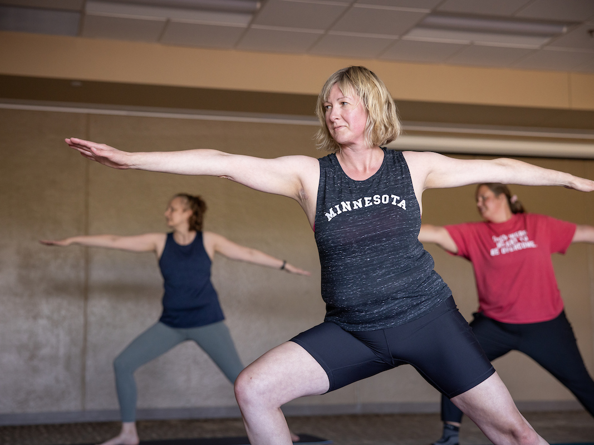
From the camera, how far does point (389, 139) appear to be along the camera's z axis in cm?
191

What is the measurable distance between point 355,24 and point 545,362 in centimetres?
251

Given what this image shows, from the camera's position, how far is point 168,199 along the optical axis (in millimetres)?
5271

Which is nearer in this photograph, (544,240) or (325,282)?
(325,282)

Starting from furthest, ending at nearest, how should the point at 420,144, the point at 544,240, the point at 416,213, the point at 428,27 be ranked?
the point at 420,144 → the point at 428,27 → the point at 544,240 → the point at 416,213

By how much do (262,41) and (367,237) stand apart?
3.19 meters

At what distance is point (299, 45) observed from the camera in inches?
183

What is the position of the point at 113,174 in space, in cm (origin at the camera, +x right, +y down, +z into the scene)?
(-157, -41, 521)

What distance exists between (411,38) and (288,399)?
3529 mm

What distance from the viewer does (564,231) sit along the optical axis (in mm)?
3558

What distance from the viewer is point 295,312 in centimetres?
544

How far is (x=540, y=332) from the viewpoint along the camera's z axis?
3374 millimetres

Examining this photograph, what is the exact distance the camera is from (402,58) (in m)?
4.94

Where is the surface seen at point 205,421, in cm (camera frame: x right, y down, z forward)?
(-74, 160, 491)

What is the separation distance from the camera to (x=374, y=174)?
1.81 metres

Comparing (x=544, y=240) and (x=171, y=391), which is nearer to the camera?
(x=544, y=240)

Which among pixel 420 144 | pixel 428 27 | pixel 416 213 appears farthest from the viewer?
pixel 420 144

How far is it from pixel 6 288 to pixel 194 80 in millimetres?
2280

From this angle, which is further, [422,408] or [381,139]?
[422,408]

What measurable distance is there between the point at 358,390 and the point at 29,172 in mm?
3406

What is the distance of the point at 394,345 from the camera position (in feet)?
5.65

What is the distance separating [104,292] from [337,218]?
12.5 ft

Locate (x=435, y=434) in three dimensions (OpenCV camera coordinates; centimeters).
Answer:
(98, 150, 435)
